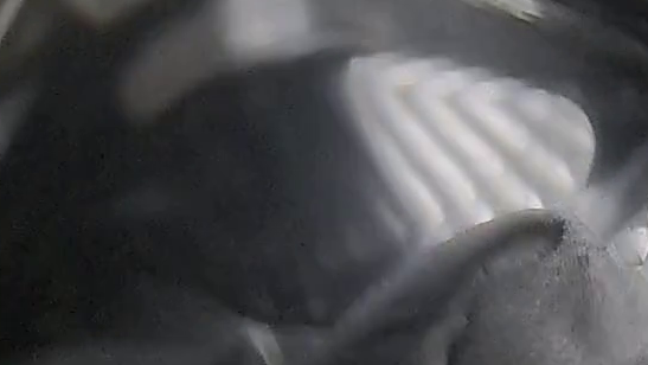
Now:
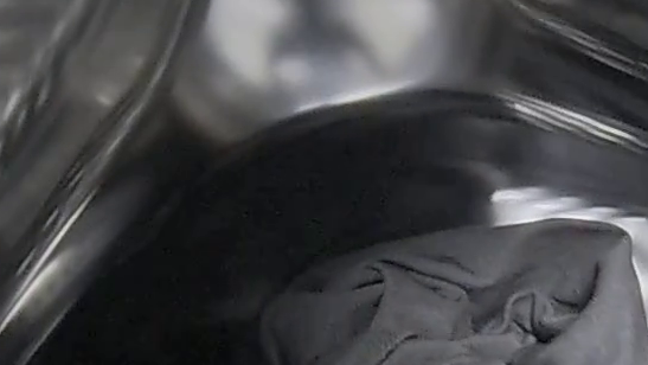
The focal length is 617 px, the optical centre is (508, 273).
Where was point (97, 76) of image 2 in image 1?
out of view
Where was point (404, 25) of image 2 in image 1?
out of view
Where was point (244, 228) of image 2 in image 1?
[138, 119]
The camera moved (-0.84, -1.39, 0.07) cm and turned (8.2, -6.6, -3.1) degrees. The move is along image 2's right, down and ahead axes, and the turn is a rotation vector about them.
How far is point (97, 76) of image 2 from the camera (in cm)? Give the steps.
Match in image 1: out of view, so can't triangulate
Depth: about 17.0 cm
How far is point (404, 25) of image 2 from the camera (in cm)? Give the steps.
Match in image 1: out of view, so can't triangulate
Depth: about 19.3 cm
